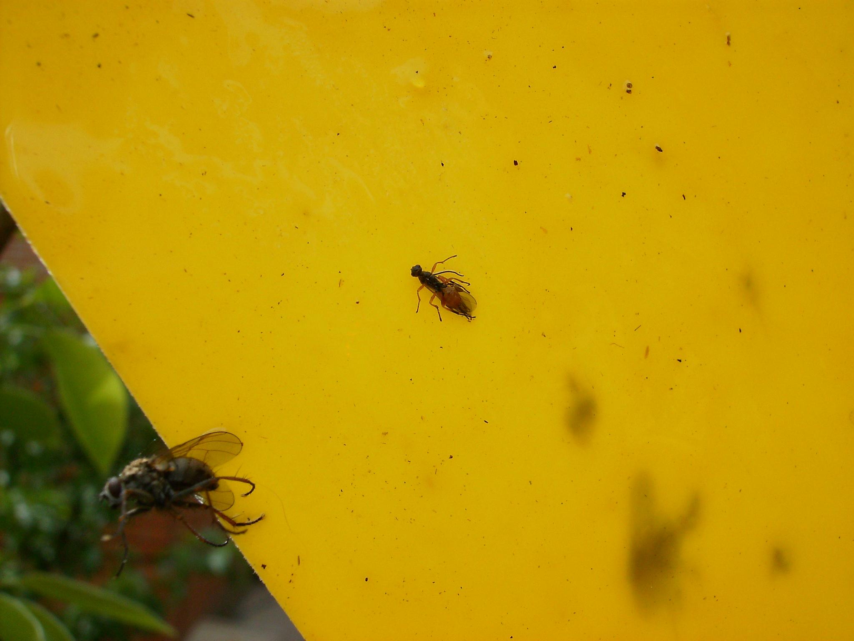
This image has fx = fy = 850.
1. Along the viewing direction, how far away is the green leaf seen at (90, 397)?
18.0 cm.
2. Along the viewing direction, how far away is pixel (609, 469)?
12.8 cm.
3. Along the viewing direction, how far away is pixel (725, 364)?
13.5 cm.
4. Along the viewing direction, how far away is pixel (800, 160)?
14.0 cm.
